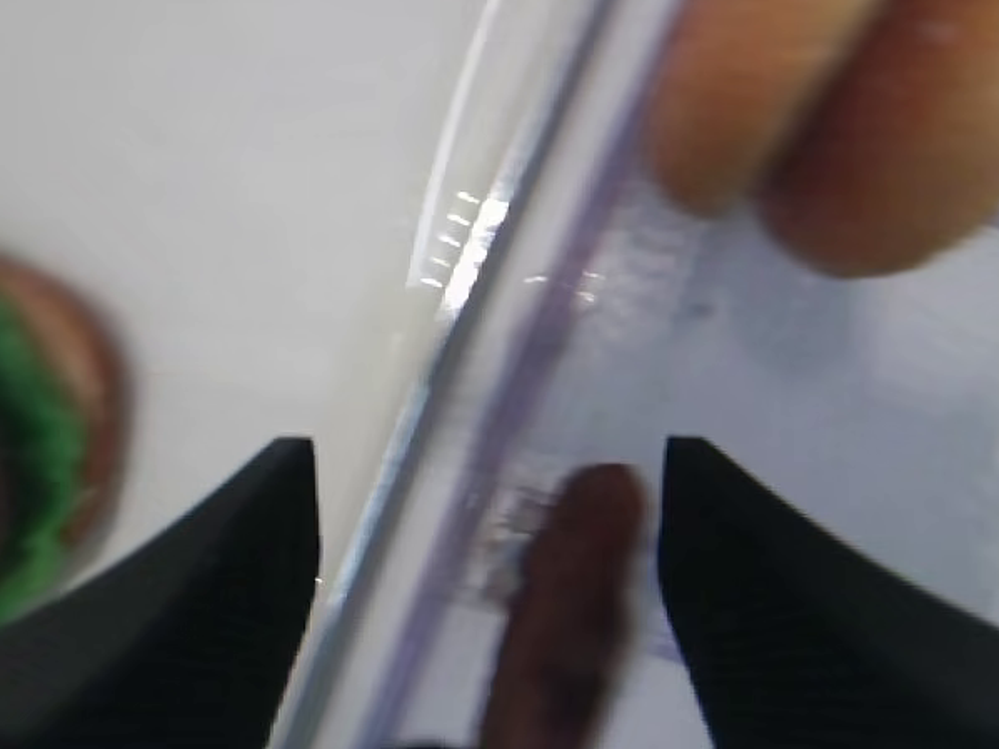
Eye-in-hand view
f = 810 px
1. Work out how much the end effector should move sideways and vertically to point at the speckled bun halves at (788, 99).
right 4.0 centimetres, up 6.2 centimetres
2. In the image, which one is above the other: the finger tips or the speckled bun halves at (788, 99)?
the speckled bun halves at (788, 99)
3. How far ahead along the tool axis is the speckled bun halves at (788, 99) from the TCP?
1.4 centimetres
